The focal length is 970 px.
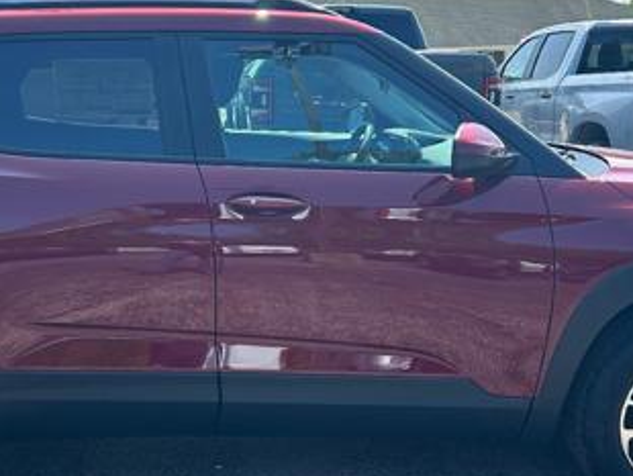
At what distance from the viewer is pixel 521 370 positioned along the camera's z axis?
341 centimetres

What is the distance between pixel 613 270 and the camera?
11.1ft

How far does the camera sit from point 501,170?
3329 millimetres

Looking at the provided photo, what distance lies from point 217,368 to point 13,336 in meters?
0.70

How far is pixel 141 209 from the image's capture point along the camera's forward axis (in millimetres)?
3152

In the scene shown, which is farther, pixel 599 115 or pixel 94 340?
pixel 599 115

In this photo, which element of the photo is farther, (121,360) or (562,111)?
(562,111)

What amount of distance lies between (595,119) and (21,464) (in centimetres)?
655

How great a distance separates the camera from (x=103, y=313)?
3202 millimetres

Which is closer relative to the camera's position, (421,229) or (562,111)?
(421,229)

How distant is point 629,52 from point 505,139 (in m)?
7.26

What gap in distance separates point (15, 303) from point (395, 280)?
4.18 ft

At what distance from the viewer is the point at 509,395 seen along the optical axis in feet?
11.3

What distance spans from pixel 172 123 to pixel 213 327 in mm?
709

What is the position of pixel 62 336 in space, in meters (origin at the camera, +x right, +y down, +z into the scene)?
(-0.86, 0.33, 3.20)

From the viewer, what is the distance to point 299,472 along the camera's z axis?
12.8ft

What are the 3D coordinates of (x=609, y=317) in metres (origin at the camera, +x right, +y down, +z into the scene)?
(1.00, 0.27, 3.41)

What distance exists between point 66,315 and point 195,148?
0.71 metres

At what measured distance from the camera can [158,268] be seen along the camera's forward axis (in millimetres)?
3183

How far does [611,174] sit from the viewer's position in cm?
361

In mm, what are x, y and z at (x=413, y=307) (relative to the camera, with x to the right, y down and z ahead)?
(324, 235, 3308)
